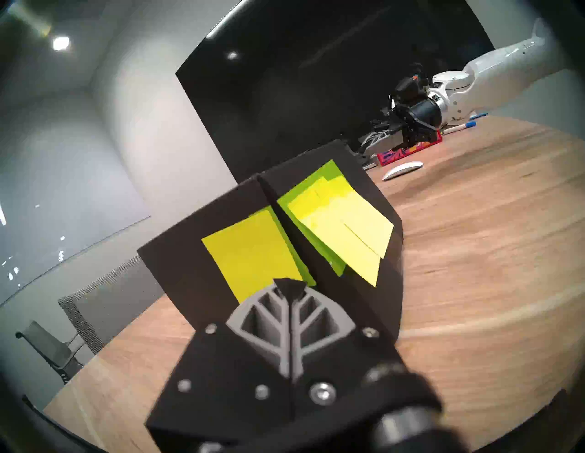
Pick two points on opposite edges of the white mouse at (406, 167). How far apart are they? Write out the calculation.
Physical span ≈ 10.5 cm
Edge pixels: (383, 176), (422, 162)
Span in pixels = √((422 − 383)² + (176 − 162)²) = 41 px
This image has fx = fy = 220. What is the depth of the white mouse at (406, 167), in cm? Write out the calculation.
Distance = focal length × physical span / span in pixels = 220 × 10.5 / 41 = 56.3 cm
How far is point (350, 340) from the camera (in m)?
0.069
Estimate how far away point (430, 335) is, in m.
0.146
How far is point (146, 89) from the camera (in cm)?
170.4
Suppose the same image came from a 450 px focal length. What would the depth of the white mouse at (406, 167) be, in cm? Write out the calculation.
Distance = focal length × physical span / span in pixels = 450 × 10.5 / 41 = 115.2 cm
